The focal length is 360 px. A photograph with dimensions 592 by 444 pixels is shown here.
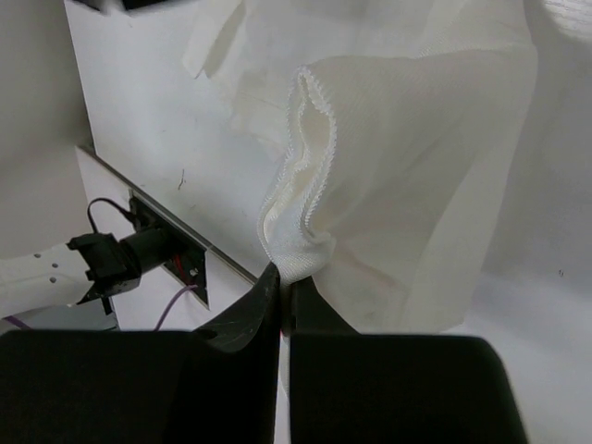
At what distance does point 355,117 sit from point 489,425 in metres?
0.089

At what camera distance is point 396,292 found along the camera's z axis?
0.184 meters

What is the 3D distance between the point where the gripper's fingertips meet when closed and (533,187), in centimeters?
16.2

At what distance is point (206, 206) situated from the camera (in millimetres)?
469

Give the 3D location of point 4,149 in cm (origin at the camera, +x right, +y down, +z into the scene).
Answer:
(-50.1, -11.7, 59.9)

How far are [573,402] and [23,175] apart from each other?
0.819 meters

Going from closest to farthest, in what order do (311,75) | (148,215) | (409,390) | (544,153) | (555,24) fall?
1. (409,390)
2. (311,75)
3. (555,24)
4. (544,153)
5. (148,215)

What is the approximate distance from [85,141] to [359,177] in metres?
0.732

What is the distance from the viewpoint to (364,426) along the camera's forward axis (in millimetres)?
29

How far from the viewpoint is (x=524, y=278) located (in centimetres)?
24.2

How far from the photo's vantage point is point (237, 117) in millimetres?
364

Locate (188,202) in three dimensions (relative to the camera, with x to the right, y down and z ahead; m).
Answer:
(-0.159, -0.024, 0.496)

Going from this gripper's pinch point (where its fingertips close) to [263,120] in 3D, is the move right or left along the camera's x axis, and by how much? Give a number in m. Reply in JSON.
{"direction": "left", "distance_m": 0.033}

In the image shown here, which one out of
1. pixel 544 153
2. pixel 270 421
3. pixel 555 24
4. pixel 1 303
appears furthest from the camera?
pixel 1 303

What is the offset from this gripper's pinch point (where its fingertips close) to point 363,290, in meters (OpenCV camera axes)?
(0.033, 0.013, 0.015)

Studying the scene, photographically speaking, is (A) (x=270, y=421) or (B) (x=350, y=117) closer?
(A) (x=270, y=421)

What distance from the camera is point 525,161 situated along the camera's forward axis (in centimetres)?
21.2

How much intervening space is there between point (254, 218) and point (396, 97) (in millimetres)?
313

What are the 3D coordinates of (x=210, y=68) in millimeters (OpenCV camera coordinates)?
(-94, -150, 361)

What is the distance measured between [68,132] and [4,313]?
40.3 cm

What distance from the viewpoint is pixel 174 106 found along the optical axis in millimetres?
430

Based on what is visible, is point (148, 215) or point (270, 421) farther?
point (148, 215)

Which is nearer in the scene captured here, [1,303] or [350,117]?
[350,117]

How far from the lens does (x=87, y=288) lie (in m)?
0.444

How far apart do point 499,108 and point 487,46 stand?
0.115 feet

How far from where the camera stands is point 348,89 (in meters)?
0.102

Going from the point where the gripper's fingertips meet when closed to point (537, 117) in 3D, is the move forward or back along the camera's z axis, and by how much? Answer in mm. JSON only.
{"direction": "forward", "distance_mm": 49}
